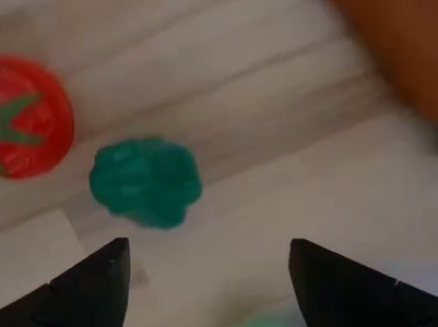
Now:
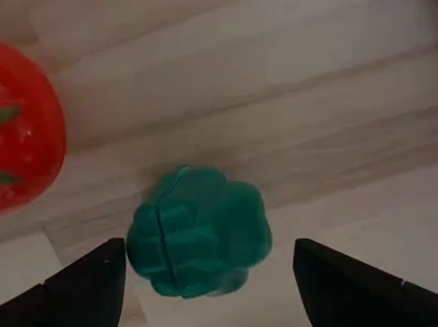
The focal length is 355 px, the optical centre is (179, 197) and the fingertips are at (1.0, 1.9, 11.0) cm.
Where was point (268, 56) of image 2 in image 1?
[208, 57]
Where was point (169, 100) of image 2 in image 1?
[143, 96]
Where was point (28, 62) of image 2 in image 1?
[47, 71]
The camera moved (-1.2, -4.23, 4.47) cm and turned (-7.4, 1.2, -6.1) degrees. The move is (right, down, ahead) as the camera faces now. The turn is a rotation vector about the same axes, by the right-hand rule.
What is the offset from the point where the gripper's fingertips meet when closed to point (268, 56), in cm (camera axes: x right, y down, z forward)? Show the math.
In image 1: (208, 57)
Lens distortion: small
Without the rotation = (208, 57) rotated by (7.4, -1.2, 6.1) degrees = (220, 5)
Shift in y = 5 - 56 = -51 px
Pixels from centre = 5 - 197 = -192 px
Depth = (focal length · move down - pixels from centre · move ahead) / shift = (355 · (-4.23) - (-192) · 4.47) / (-51) = (-1501.65 - (-858.24)) / (-51) = -643.41 / (-51) = 12.6 cm
Right of the camera = (x - centre x) · depth / focal length = (268 - 179) · 12.6 / 355 = 3.2 cm
Down from the camera = (y - centre y) · depth / focal length = (56 - 197) · 12.6 / 355 = -5.0 cm
Offset = (right, down, depth) - fingertips = (3.2, -5.0, 12.6) - (1.0, 1.9, 11.0) = (2.2, -6.9, 1.6) cm
Between the fingers? no
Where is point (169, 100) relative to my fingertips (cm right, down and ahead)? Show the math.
In image 1: (143, 96)
Lens distortion: small
Without the rotation = (143, 96) rotated by (7.4, -1.2, 6.1) degrees = (148, 40)
Shift in y = 40 - 100 = -60 px
Pixels from centre = 40 - 197 = -157 px
Depth = (focal length · move down - pixels from centre · move ahead) / shift = (355 · (-4.23) - (-157) · 4.47) / (-60) = (-1501.65 - (-701.79)) / (-60) = -799.86 / (-60) = 13.3 cm
Right of the camera = (x - centre x) · depth / focal length = (169 - 179) · 13.3 / 355 = -0.4 cm
Down from the camera = (y - centre y) · depth / focal length = (100 - 197) · 13.3 / 355 = -3.6 cm
Offset = (right, down, depth) - fingertips = (-0.4, -3.6, 13.3) - (1.0, 1.9, 11.0) = (-1.4, -5.5, 2.3) cm
Between the fingers? no
